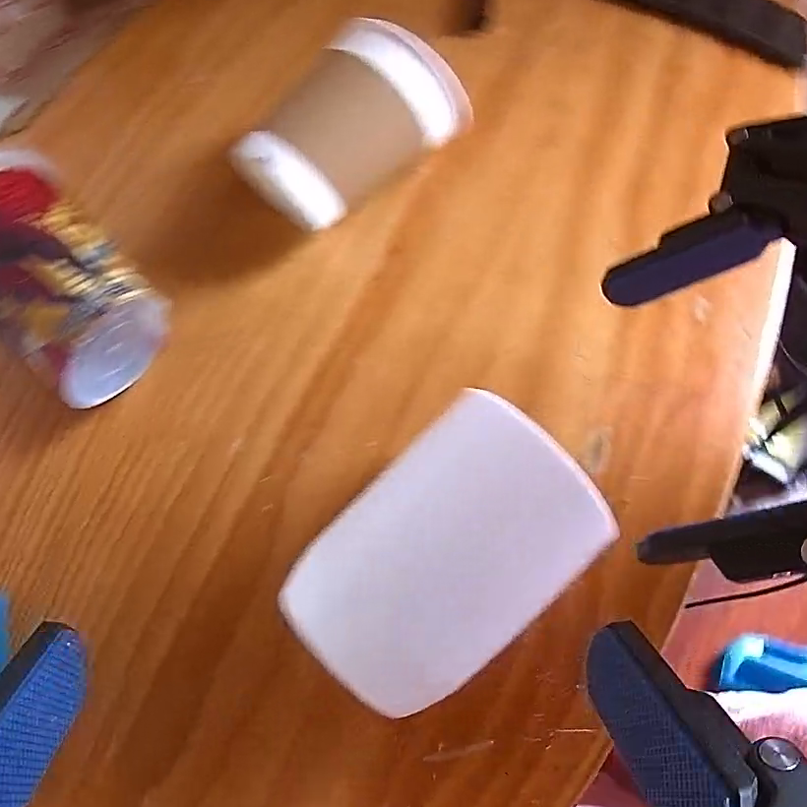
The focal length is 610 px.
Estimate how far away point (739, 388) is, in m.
0.202
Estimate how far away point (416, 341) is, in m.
0.235
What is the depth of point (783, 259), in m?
0.211
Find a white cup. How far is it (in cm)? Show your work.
Pixel: (465, 540)
Endpoints: (331, 671), (559, 446)
Apparent size = √((559 − 331)² + (671 − 446)²) = 320 px
Real size ≈ 9.0 cm
Distance = focal length × real size ÷ apparent size = 610 × 9.0 ÷ 320 = 17.2 cm
